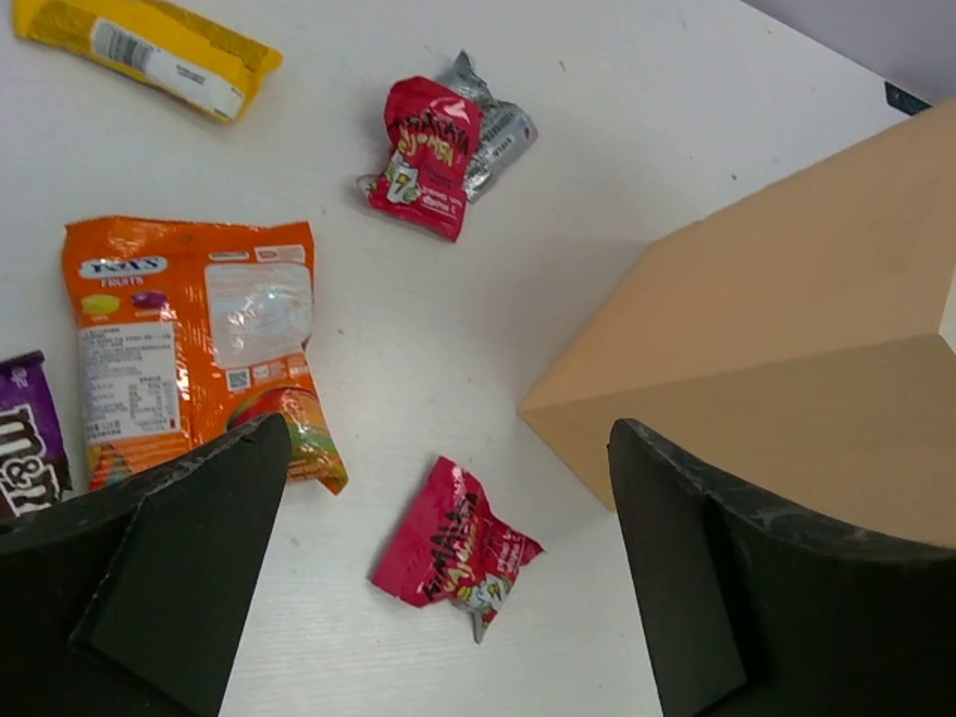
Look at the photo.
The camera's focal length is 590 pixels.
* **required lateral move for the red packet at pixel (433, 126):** Left.
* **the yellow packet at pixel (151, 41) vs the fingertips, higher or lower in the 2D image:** Higher.
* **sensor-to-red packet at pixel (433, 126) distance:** 406 millimeters.
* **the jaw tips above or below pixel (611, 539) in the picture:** Above.
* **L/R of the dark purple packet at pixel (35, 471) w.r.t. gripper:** Left.
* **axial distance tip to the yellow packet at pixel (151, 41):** 274 millimeters.
